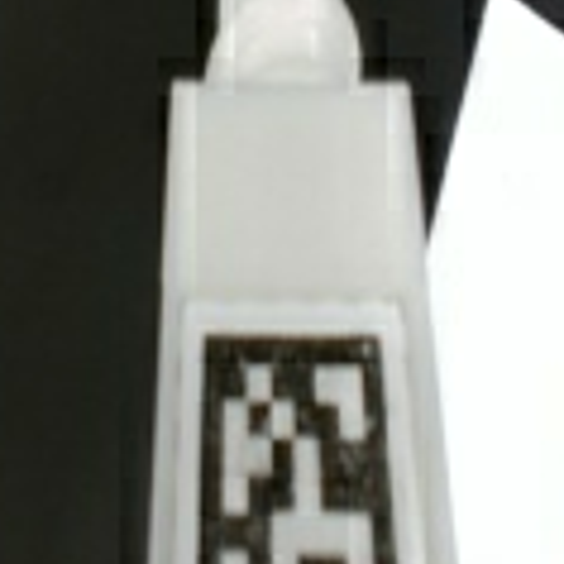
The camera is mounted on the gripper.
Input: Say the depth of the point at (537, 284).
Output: 8 inches.
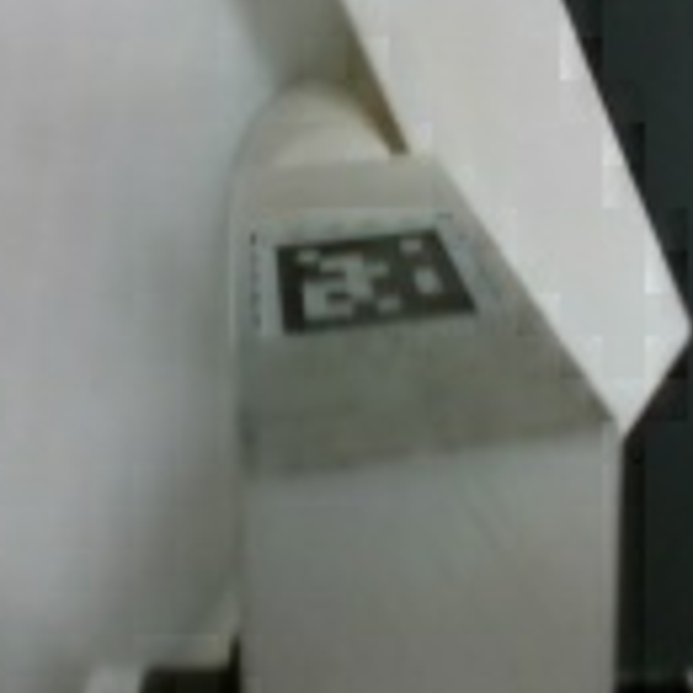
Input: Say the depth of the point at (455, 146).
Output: 5 inches.
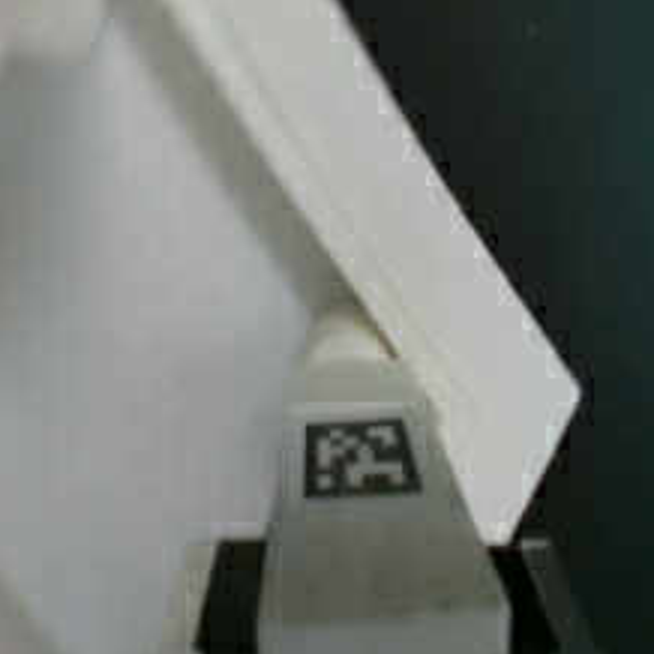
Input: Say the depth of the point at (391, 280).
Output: 5 inches.
